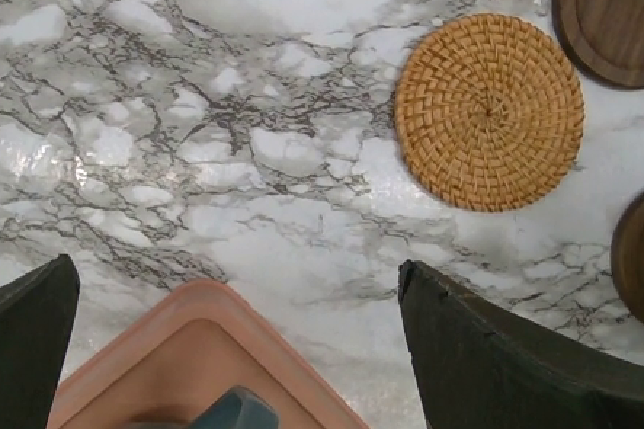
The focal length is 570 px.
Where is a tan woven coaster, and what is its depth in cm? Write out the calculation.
Pixel: (487, 93)
Endpoints: (489, 15), (489, 210)
Apparent size = 210 - 15 = 195 px
Physical size ≈ 10.5 cm
Distance = focal length × physical size / apparent size = 570 × 10.5 / 195 = 30.7 cm
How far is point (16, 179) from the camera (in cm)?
29.0
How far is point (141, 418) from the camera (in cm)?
28.1
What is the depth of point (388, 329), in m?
0.307
